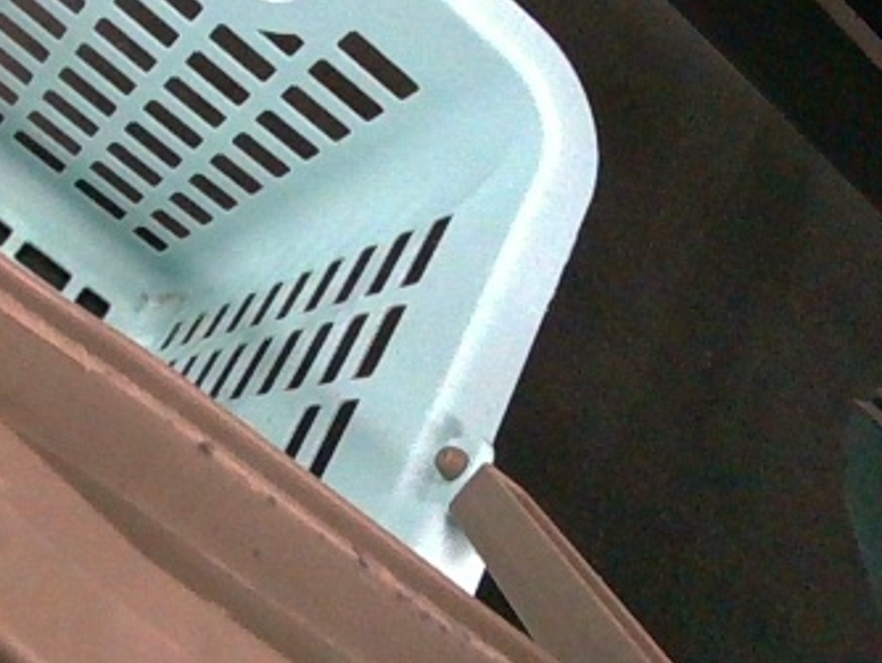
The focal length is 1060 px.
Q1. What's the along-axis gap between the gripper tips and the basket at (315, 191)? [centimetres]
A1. Along the tool axis, the basket sits beyond the tool tip by 22.4 centimeters.

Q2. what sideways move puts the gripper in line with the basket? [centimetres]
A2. The lateral offset of the basket from the gripper fingertips is 0.6 centimeters to the left.

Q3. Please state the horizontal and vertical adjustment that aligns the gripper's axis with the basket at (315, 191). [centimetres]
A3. To line the gripper up with the basket at (315, 191) in its own frame, it should move 0.6 centimeters to the left and 8.9 centimeters down.

